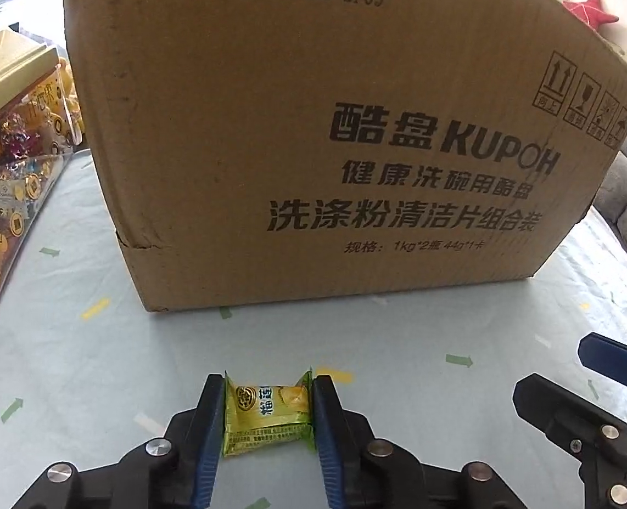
**Estimate the distance between the camera and the spot at pixel column 214, row 508. Answer in a sentence.**
Seen from the camera, the spot at pixel column 214, row 508 lies at a depth of 0.087 m.

**Estimate, in the real 3D scene, the distance from the spot at pixel column 271, row 381 to the spot at pixel column 342, row 416. Reply in plain English.**
Straight-line distance, the spot at pixel column 271, row 381 to the spot at pixel column 342, row 416: 0.043 m.

**Find the distance between the spot at pixel column 342, row 416 and the camera. Answer in a sentence.**
The z-distance from the camera to the spot at pixel column 342, row 416 is 0.090 m.

**How far away does the spot at pixel column 270, row 452 sit from the point where this was shot? Answer in a sentence.**
Seen from the camera, the spot at pixel column 270, row 452 lies at a depth of 0.105 m.

